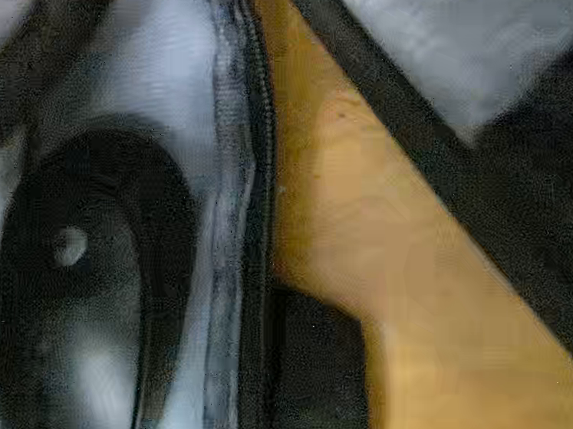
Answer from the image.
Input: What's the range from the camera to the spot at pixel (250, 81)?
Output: 14.4 cm
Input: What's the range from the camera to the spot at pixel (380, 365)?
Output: 13.8 cm
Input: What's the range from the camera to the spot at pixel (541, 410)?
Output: 12.8 cm
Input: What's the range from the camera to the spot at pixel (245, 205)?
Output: 13.8 cm
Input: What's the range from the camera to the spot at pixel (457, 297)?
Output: 13.5 cm
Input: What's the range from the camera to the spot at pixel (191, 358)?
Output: 13.2 cm
